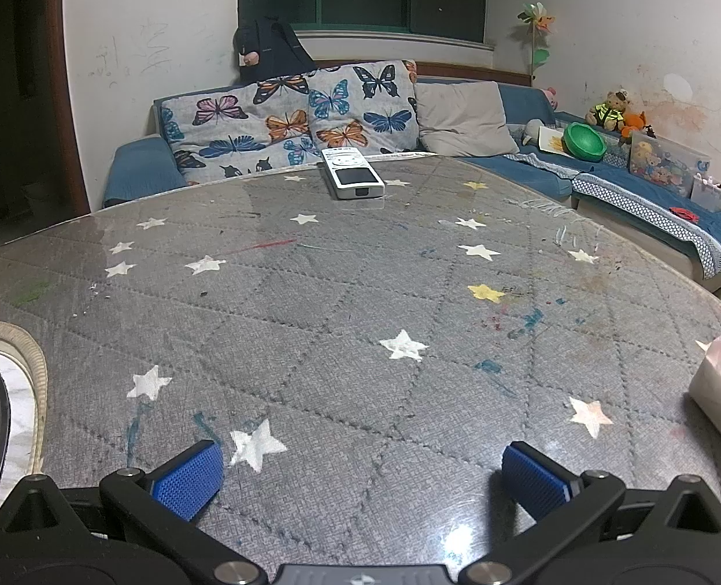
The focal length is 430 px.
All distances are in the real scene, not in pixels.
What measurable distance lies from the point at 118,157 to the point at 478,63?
3.027 metres

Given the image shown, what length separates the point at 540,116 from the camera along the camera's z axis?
109.82 inches

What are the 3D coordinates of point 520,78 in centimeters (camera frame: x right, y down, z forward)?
(131.5, -183.4, 311.7)

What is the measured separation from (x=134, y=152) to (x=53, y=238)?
3.575 feet

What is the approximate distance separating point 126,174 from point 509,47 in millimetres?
3438

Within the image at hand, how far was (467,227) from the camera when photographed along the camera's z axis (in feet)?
1.149

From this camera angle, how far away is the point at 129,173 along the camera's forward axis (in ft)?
3.470

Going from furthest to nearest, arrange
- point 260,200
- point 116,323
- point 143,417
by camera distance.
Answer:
1. point 260,200
2. point 116,323
3. point 143,417

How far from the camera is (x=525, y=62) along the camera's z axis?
122.87 inches

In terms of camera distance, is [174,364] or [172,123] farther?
[172,123]

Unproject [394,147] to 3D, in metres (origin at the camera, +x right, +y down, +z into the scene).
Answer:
(0.157, -0.684, 1.931)

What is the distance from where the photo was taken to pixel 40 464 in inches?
5.57

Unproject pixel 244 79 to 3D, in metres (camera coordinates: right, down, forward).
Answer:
(-0.510, -0.967, 1.708)

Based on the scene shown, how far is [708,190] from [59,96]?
125.74 inches

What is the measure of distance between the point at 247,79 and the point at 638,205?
70.83 inches

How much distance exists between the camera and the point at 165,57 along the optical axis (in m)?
1.557

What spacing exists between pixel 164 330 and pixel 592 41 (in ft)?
11.713

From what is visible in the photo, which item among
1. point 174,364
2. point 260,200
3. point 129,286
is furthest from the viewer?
point 260,200

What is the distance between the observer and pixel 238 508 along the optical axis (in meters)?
0.133

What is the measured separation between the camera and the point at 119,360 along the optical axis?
202 millimetres

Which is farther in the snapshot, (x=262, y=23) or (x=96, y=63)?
(x=262, y=23)

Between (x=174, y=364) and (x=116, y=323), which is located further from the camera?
(x=116, y=323)

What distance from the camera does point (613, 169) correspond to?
2.172m
